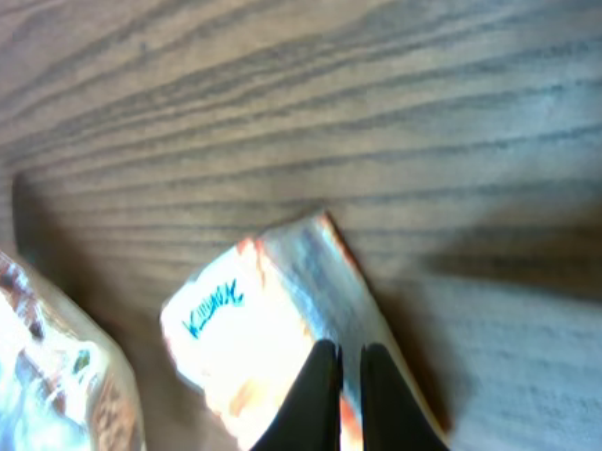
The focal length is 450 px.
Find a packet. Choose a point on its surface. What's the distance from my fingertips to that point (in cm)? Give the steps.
Where the fingertips would meet: pixel (361, 365), depth ≈ 9.5 cm
Packet: pixel (278, 296), depth ≈ 10.6 cm
Ahead = object depth − fingertip depth = 10.6 − 9.5 = 1.1 cm
Right of the fingertips ≈ -2.0 cm
Down from the fingertips ≈ -1.2 cm
Total distance = √(ahead² + right² + down²) = √(1.1² + (-2.0)² + (-1.2)²) = 2.6 cm
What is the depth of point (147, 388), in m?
0.202
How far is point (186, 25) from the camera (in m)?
0.130
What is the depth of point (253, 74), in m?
0.122
